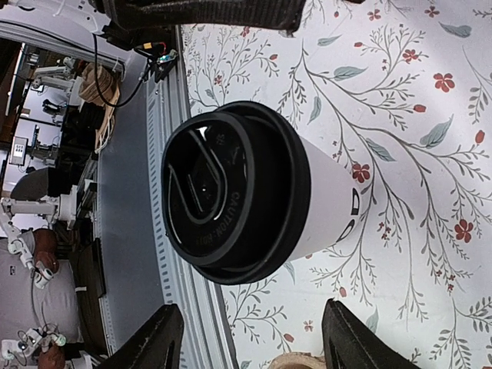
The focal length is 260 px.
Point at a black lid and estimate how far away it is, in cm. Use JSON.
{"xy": [236, 176], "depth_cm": 9.8}
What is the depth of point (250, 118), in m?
0.109
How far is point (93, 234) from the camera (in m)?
0.724
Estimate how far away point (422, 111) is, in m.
0.154
